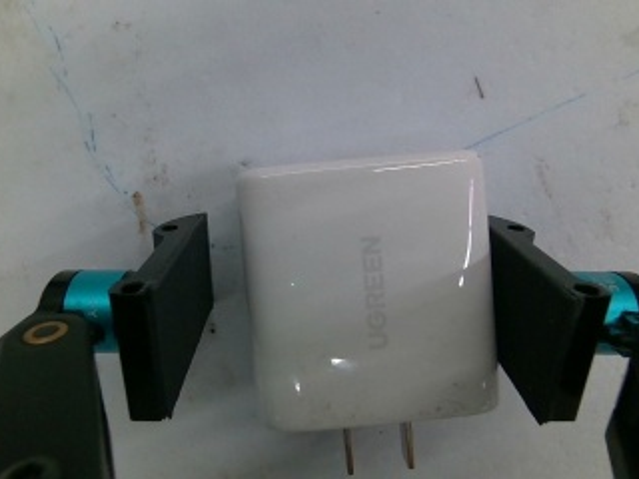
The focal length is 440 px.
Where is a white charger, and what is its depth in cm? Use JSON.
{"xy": [366, 228], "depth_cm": 7.8}
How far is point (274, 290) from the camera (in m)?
0.079
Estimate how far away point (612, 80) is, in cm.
10.4
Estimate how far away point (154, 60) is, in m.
0.103
